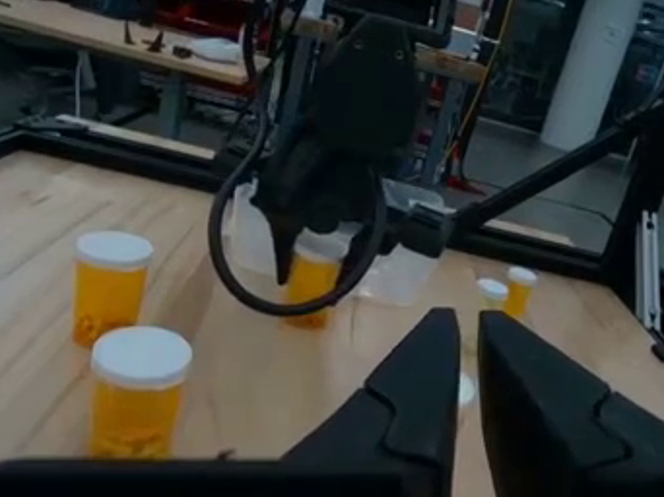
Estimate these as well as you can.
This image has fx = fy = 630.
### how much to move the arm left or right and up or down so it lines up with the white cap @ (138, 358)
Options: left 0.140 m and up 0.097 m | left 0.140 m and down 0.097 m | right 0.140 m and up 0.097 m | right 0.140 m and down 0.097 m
left 0.140 m and down 0.097 m

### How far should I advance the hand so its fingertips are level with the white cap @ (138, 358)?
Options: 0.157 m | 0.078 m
0.157 m

